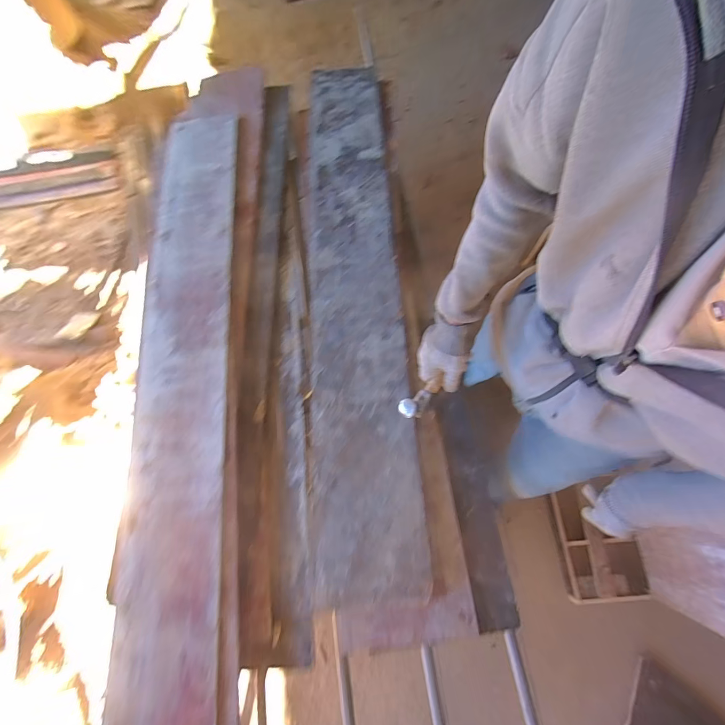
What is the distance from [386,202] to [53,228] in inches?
75.57

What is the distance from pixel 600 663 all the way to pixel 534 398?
1486mm

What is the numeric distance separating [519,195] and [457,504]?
710 millimetres

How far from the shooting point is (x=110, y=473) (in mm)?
1439

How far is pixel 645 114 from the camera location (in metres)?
0.190

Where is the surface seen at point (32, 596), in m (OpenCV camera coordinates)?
(-1.234, 0.875, 1.272)

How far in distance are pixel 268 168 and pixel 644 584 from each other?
77.14 inches

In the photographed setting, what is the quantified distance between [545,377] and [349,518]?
552 millimetres

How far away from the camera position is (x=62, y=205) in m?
1.906

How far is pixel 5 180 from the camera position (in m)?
1.875

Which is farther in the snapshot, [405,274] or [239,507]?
[405,274]

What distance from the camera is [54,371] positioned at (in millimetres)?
1482

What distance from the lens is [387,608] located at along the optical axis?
0.744m

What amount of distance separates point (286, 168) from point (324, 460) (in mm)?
1128

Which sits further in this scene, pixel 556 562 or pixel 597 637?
pixel 597 637

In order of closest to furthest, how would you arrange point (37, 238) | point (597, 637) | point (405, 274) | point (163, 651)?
point (163, 651) < point (405, 274) < point (597, 637) < point (37, 238)

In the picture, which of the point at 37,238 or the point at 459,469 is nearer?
the point at 459,469

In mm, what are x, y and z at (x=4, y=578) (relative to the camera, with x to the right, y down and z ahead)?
(-1296, 783, 1231)

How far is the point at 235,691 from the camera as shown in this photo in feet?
2.305

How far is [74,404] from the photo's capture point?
1.444m

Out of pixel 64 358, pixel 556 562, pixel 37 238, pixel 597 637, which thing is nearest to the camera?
pixel 556 562

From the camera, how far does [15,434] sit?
1.340 meters

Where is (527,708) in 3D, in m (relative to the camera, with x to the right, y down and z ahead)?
(0.349, 0.730, 0.719)
